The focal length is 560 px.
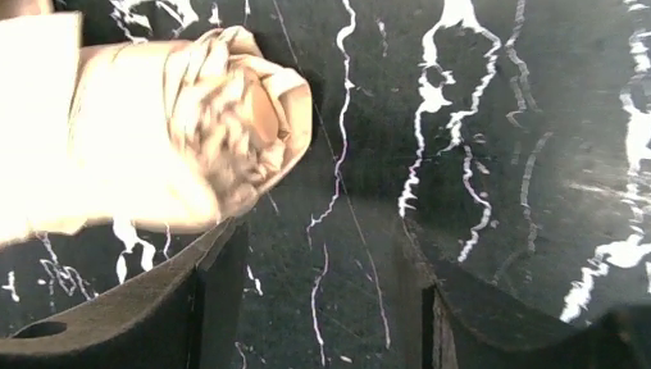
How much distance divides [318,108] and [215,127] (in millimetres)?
50

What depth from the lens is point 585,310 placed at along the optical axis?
0.619 ft

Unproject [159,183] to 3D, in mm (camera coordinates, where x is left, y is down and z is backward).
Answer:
(47, 0, -159)

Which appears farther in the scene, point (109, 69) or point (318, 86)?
point (318, 86)

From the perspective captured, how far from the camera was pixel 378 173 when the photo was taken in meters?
0.20

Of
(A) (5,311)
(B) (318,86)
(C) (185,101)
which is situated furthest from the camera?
(A) (5,311)

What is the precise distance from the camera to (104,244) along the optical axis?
0.25m

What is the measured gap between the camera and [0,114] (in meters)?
0.17

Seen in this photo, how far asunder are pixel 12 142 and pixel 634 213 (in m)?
0.19

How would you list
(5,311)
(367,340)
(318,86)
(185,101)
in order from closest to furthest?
(185,101)
(318,86)
(367,340)
(5,311)

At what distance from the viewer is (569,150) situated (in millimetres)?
174

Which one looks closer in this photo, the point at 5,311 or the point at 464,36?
the point at 464,36

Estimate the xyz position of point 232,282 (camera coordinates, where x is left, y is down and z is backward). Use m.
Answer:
(0.022, 0.023, -0.136)

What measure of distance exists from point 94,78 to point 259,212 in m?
0.08

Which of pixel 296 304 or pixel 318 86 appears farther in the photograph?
pixel 296 304

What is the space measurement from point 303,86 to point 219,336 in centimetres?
8.5

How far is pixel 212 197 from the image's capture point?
0.16 metres

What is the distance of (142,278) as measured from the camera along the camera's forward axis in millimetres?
103

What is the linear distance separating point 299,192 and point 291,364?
77mm

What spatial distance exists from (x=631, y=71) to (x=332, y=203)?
0.354 feet

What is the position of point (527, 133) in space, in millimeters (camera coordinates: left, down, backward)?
(-65, -16, -177)

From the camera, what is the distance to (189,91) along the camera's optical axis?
156mm

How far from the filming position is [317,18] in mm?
187
